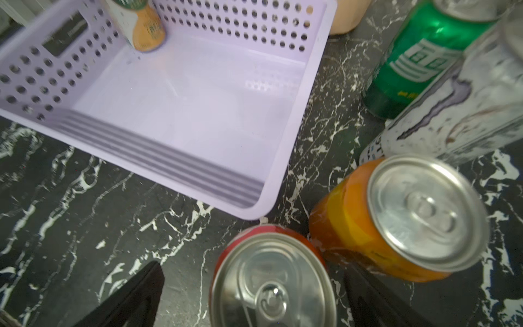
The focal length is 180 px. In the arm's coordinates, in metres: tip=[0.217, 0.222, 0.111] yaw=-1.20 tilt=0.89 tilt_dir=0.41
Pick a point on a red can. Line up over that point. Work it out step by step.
Red can: pixel (272, 283)
Going straight down, the gripper lands at: (254, 270)
Gap right in the picture ≈ 0.009 m
Gap up in the picture ≈ -0.005 m
Picture right, in the arm's axes = (cos(yaw), sin(yaw)) = (cos(-1.20), sin(-1.20)) = (0.362, -0.932)
Picture up, in the arm's axes = (-sin(yaw), cos(yaw)) = (0.932, 0.362)
Move = gap right × picture right + gap up × picture up = 0.009 × (0.362, -0.932) + (-0.005) × (0.932, 0.362) = (-0.001, -0.010) m
Goal = tip + move = (0.217, 0.222) + (-0.001, -0.010) = (0.216, 0.212) m
Length of the move = √((-0.001)² + (-0.010)²) = 0.010 m
Already lined up (within 0.02 m)? 0.010 < 0.02, so yes
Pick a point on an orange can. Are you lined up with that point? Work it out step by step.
Orange can: pixel (396, 220)
Going straight down, the gripper lands at: (254, 270)
Gap right in the picture ≈ 0.072 m
Gap up in the picture ≈ 0.021 m
Picture right, in the arm's axes = (cos(yaw), sin(yaw)) = (cos(-1.20), sin(-1.20)) = (0.362, -0.932)
Picture up, in the arm's axes = (-sin(yaw), cos(yaw)) = (0.932, 0.362)
Move = gap right × picture right + gap up × picture up = 0.072 × (0.362, -0.932) + 0.021 × (0.932, 0.362) = (0.046, -0.060) m
Goal = tip + move = (0.217, 0.222) + (0.046, -0.060) = (0.263, 0.162) m
Length of the move = √(0.046² + (-0.060)²) = 0.076 m
Lined up (within 0.02 m)? 0.076 ≥ 0.02, so no
